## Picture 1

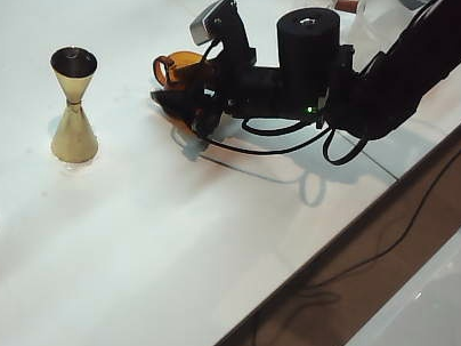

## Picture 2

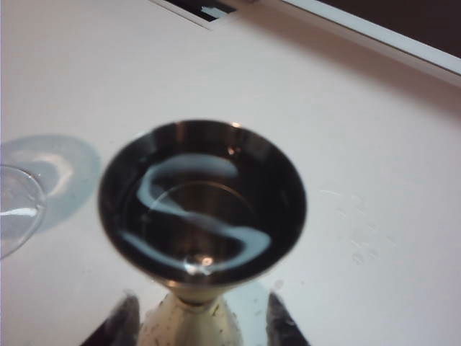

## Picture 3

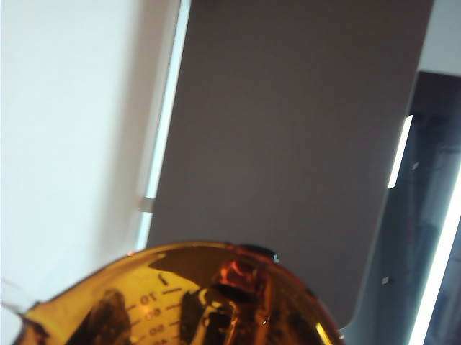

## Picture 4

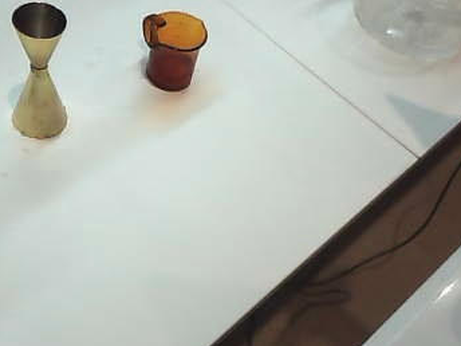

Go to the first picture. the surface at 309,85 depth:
53.7 cm.
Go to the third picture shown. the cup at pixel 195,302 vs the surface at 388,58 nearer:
The cup at pixel 195,302.
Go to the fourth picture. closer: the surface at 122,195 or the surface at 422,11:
The surface at 122,195.
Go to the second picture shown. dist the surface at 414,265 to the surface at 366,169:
8.2 cm.
